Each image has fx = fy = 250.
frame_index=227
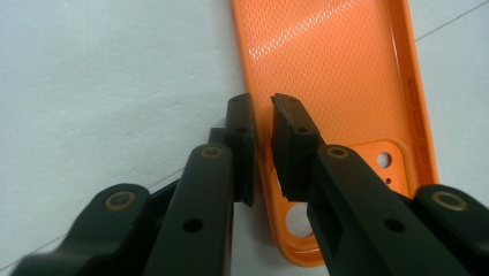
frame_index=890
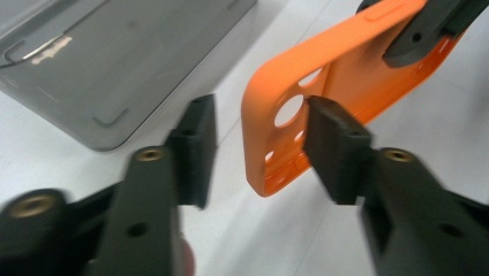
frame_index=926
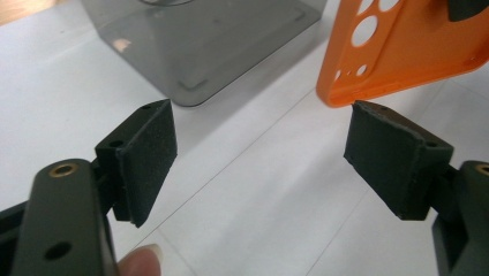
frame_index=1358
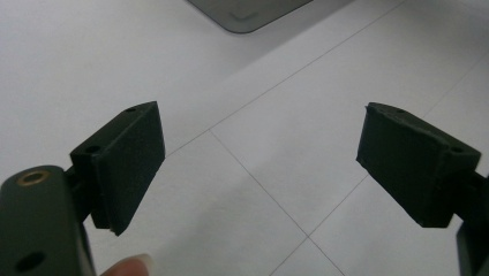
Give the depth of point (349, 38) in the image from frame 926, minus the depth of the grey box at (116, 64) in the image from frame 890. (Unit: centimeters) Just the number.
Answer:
-10.0
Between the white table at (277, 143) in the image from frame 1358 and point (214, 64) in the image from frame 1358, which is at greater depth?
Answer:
point (214, 64) in the image from frame 1358
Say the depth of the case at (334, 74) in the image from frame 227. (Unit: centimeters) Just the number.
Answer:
10.6
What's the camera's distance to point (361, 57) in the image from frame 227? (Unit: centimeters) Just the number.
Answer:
11.5
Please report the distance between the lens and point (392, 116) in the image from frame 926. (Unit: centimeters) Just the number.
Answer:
8.9
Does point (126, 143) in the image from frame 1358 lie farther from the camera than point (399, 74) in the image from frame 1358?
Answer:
no
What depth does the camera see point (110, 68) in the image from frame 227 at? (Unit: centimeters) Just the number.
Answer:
10.5
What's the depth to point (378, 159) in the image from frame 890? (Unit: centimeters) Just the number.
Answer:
7.4
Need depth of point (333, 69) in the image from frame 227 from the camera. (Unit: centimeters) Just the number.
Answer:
10.6
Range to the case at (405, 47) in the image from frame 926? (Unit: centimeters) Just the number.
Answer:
15.1
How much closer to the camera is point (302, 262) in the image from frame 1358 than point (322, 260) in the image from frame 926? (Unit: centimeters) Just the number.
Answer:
3.5
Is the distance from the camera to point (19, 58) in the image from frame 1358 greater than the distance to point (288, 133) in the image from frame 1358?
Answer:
yes
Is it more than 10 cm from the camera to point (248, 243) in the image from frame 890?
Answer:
yes
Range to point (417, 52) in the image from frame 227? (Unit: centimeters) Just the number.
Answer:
12.0
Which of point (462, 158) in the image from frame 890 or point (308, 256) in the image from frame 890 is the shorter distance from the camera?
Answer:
point (308, 256) in the image from frame 890
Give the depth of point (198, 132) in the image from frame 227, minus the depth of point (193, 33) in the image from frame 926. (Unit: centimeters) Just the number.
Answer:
-5.6
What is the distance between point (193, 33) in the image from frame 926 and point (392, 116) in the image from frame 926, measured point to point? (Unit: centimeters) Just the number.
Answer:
13.3
